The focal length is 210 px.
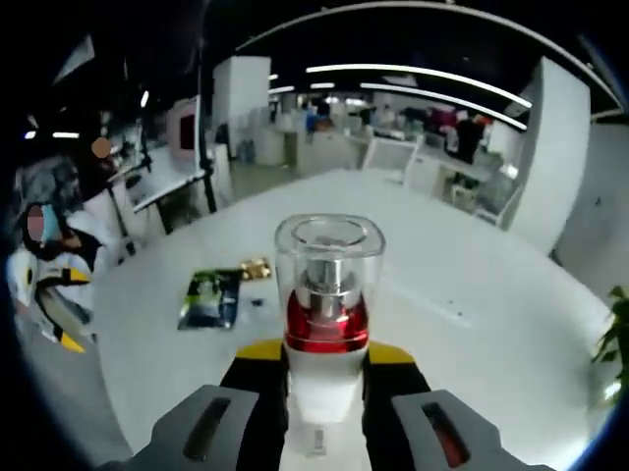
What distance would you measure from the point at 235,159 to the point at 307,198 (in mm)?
4109

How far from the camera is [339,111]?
11.055 ft

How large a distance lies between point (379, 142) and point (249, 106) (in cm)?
338.2

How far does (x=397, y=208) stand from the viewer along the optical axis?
70.1cm

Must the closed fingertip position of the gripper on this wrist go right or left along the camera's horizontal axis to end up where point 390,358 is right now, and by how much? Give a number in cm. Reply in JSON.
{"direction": "right", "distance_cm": 1.8}

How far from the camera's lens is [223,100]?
3.095 metres

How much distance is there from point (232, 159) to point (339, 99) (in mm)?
2621

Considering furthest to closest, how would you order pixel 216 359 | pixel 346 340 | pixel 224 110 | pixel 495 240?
1. pixel 224 110
2. pixel 495 240
3. pixel 216 359
4. pixel 346 340

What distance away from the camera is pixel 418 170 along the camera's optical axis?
1.935 meters

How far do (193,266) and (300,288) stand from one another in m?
0.435

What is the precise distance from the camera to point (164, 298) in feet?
1.041

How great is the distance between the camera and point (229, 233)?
1.695 feet

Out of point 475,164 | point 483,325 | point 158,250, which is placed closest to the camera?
point 483,325

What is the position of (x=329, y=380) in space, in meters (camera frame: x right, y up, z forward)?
(0.002, -0.065, 0.086)

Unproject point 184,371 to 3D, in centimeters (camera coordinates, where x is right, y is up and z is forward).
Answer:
(-21.5, -19.0, 21.7)

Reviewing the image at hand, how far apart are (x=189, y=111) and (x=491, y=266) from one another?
3.366 feet

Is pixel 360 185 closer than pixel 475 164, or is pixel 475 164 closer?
pixel 360 185

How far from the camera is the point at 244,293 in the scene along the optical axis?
0.357 m

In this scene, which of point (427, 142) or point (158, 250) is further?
point (427, 142)

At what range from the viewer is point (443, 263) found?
465 mm

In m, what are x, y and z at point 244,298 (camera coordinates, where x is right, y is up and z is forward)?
(-0.149, -0.096, 0.348)

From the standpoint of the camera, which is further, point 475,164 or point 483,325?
point 475,164

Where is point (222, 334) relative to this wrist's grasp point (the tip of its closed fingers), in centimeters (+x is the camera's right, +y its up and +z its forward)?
(-17.9, -8.7, 15.7)

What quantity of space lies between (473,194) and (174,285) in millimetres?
2203

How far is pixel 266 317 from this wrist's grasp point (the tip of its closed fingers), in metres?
0.234

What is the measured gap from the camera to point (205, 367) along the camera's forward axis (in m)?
0.232

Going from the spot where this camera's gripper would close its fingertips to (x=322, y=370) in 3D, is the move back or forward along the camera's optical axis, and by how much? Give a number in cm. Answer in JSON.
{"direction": "back", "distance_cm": 4.3}
